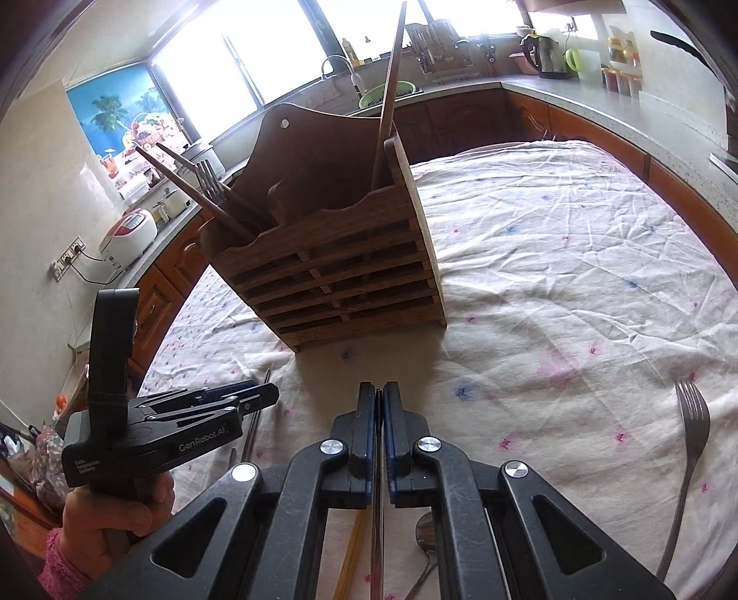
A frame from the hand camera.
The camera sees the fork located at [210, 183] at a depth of 6.8 inches.
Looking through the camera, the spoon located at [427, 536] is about 4.3 inches away.
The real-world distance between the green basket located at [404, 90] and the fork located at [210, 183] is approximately 54.8 inches.
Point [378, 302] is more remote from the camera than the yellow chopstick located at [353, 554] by 2.9 inches.
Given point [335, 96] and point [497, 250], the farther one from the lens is point [335, 96].
